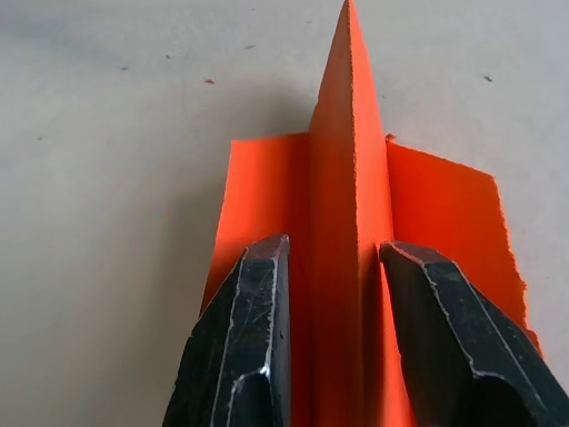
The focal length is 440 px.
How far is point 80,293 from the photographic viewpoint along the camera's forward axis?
0.124 m

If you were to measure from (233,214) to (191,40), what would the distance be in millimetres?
106

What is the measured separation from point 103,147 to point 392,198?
103mm

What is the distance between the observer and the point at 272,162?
0.145 m

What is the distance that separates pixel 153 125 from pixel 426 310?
0.418 feet

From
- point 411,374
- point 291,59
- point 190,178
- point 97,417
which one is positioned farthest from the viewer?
point 291,59

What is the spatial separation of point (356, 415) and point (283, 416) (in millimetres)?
24

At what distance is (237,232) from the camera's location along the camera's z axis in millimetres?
128

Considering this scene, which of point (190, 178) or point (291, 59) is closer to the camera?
point (190, 178)

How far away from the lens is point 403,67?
176mm

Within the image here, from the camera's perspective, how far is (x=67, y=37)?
0.201m

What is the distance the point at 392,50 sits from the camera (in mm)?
183

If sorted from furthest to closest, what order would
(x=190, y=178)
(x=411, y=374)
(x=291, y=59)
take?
(x=291, y=59) > (x=190, y=178) > (x=411, y=374)

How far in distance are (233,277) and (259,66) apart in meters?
0.131

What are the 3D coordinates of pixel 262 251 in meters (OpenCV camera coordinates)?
(-0.004, 0.007, 0.085)

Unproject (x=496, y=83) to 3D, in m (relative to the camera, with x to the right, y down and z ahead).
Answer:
(0.085, -0.052, 0.167)

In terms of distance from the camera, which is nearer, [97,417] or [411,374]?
[411,374]

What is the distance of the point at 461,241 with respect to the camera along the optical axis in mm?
123

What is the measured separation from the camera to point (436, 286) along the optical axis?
0.071 m

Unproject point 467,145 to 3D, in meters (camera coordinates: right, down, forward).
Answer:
(0.064, -0.024, 0.147)

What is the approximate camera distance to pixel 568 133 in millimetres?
148
